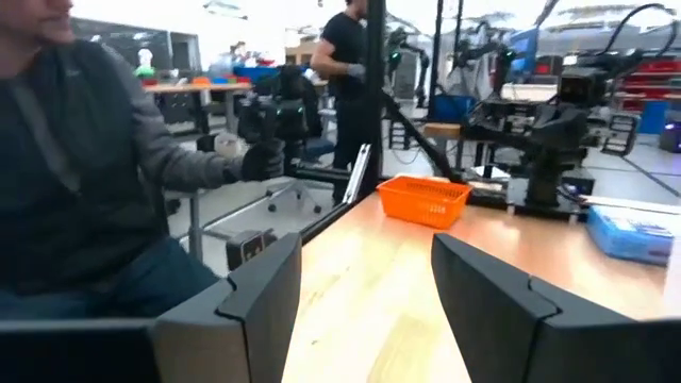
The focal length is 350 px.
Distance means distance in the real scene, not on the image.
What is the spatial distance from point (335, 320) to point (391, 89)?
1.767 feet

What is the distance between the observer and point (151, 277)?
779 millimetres

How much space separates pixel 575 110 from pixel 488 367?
2.036 ft

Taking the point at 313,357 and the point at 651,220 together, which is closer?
the point at 313,357

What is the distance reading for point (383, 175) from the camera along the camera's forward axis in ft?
2.773

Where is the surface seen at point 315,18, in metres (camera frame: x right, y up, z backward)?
(-0.345, 2.408, -4.798)

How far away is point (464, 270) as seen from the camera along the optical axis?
3.36 inches

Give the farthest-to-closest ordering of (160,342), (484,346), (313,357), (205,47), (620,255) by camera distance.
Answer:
(205,47) → (620,255) → (313,357) → (484,346) → (160,342)

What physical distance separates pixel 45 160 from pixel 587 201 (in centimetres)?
105.1

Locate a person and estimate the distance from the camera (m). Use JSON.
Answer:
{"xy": [97, 181], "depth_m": 0.721}

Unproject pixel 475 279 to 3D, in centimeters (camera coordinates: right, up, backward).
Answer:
(3.2, -2.1, -8.1)

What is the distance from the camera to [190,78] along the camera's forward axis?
11.699 feet

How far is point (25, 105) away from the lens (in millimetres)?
629

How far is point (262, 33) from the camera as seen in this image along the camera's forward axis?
4715 mm

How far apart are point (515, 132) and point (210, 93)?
12.193 feet

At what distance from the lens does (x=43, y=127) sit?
0.648 meters

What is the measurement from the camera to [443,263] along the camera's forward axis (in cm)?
9.9

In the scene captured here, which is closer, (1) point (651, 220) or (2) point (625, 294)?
(2) point (625, 294)
